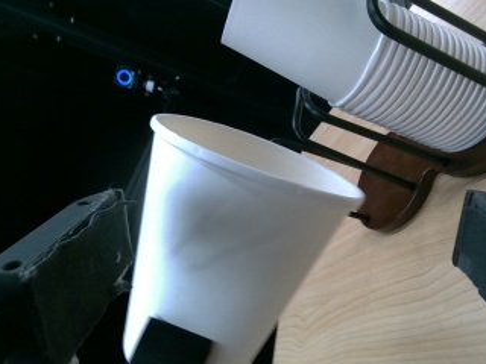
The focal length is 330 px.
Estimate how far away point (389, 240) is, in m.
0.307
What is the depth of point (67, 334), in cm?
6.2
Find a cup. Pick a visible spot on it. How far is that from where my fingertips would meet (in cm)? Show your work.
Where the fingertips would meet: pixel (289, 207), depth ≈ 11.2 cm
Cup: pixel (231, 243), depth ≈ 9.6 cm
Ahead = object depth − fingertip depth = 9.6 − 11.2 = -1.6 cm
Right of the fingertips ≈ -1.8 cm
Down from the fingertips ≈ 0.9 cm
Distance = √(ahead² + right² + down²) = √((-1.6)² + (-1.8)² + 0.9²) = 2.6 cm
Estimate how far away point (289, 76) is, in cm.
22.2
